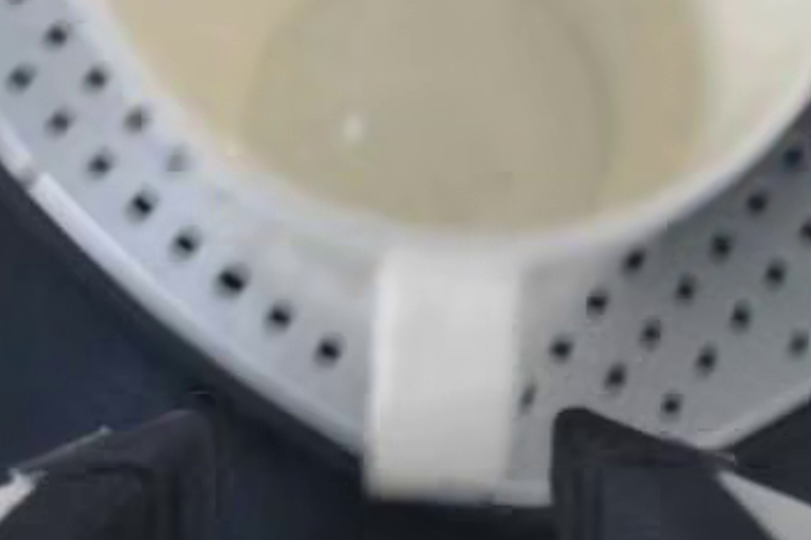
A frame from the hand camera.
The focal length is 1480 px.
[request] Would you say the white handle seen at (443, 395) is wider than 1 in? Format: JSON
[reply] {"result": false}
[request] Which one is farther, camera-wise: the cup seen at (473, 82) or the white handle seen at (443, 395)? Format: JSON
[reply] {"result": "cup"}
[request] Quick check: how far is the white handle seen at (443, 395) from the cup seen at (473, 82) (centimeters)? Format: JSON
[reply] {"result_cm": 8.7}
